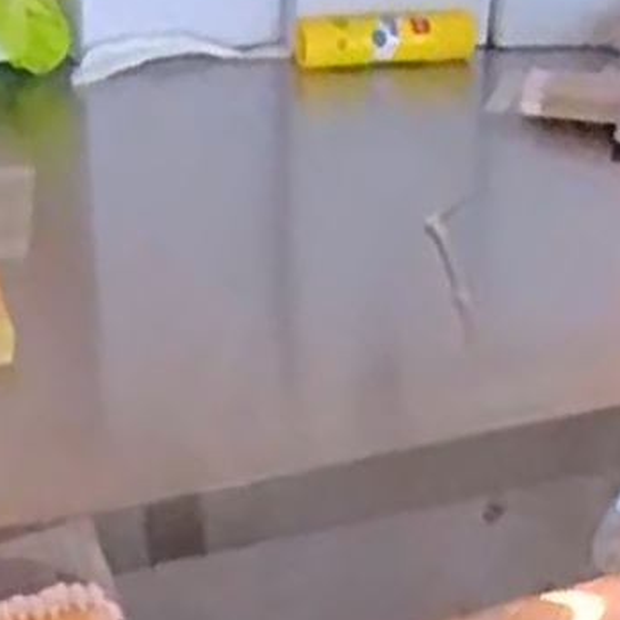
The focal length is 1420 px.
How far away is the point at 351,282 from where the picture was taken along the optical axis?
3.190ft

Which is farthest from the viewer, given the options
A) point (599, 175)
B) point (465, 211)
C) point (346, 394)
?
point (346, 394)

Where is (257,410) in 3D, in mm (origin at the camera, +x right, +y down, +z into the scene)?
(-38, 73, 1051)

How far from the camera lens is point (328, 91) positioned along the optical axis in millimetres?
895

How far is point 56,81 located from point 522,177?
28.5 cm

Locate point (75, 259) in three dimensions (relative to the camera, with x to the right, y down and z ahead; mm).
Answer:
(-143, -32, 883)

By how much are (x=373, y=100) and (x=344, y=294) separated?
154 millimetres

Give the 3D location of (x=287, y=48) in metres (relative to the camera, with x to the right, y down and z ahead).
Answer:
(-0.014, -0.164, 0.892)

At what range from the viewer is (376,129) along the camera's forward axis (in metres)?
0.901

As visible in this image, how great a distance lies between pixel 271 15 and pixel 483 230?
0.631 ft

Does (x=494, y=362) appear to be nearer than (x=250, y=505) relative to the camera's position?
No

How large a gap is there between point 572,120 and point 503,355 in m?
0.183

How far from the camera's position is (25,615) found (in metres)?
0.426

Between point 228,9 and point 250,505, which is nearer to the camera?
point 250,505

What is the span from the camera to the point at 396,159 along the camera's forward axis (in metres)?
0.902

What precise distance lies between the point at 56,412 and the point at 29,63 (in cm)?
21.7

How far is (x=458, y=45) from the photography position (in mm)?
887

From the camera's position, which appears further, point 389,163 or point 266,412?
point 266,412

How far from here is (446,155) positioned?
881 mm

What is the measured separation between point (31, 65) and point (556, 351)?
0.364m

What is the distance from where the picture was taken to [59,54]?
0.823m

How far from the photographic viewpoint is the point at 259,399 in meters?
1.050

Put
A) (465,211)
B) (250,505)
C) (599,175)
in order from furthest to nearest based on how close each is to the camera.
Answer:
(465,211) → (599,175) → (250,505)
